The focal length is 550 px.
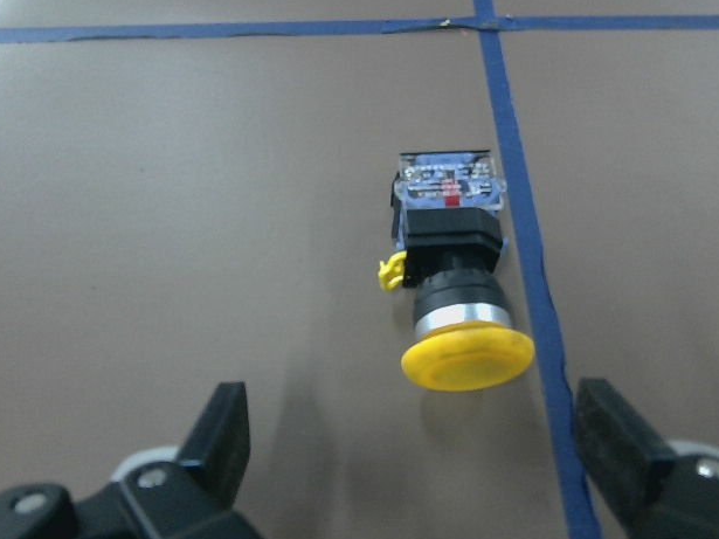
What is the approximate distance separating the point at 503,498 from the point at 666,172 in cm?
14.7

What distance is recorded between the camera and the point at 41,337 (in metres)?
0.186

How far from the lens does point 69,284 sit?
196 millimetres

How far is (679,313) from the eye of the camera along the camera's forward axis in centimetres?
19.0

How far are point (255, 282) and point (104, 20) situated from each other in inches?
6.41

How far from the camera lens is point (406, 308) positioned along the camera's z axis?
0.192 m

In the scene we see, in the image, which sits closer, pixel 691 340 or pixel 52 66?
pixel 691 340

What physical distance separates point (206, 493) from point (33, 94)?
21.0 centimetres

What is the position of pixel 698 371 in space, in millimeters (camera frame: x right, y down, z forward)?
(113, 34, 180)

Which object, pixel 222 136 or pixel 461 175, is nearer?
pixel 461 175

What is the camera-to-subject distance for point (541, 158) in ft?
0.731

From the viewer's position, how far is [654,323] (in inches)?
7.41

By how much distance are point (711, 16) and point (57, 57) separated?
31.3 centimetres

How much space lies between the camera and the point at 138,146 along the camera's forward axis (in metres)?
0.226

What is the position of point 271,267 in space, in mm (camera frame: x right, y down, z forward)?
(-32, -1, 199)

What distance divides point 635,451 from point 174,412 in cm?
13.2

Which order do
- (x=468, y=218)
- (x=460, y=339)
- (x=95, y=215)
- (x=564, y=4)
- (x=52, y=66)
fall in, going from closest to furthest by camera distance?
(x=460, y=339)
(x=468, y=218)
(x=95, y=215)
(x=52, y=66)
(x=564, y=4)

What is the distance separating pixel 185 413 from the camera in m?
0.174

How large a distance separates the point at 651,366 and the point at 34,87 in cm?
27.2

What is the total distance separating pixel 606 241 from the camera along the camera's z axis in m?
0.204

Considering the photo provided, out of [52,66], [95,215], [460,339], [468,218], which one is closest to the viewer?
[460,339]

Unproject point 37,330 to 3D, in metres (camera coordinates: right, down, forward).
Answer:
(-0.109, 0.021, 0.188)
